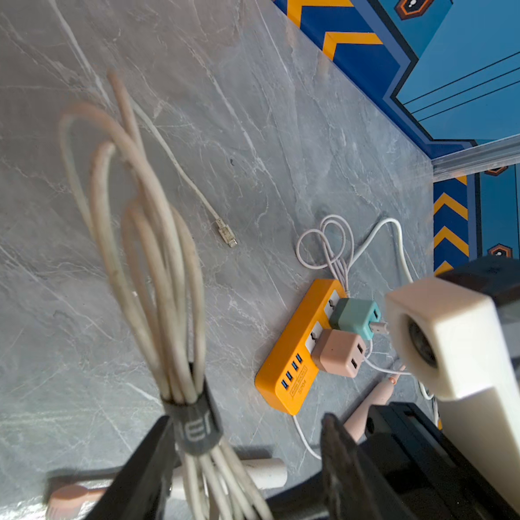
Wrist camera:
Need the left-right offset of the orange power strip wrt the fingertips. [centimetres] No need to be exact.
Answer:
4 right
Need the left-right offset of the plug near [340, 348] wrt the fingertips. [centimetres] No need to be exact.
Answer:
10 right
How far does the hand need to go straight ahead to be even with the orange power strip? [centimetres] No need to be exact. Digits only.
Answer:
17
How far must you still advance to be level with the plug near [340, 348]? [centimetres] No need to be exact. Digits only.
Answer:
18
